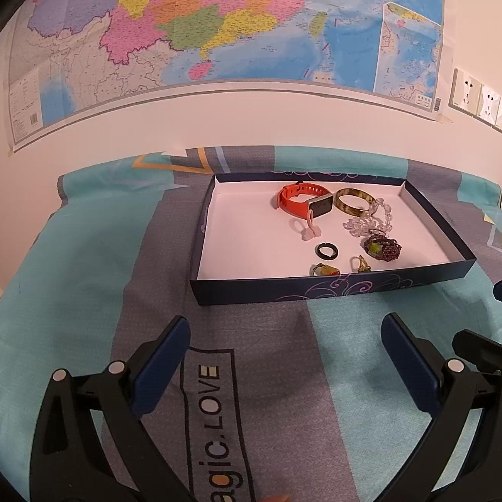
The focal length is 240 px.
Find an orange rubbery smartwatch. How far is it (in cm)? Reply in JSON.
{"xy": [320, 204], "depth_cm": 27.8}
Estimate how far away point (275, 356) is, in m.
0.159
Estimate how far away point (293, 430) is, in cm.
11.9
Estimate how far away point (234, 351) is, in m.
0.160
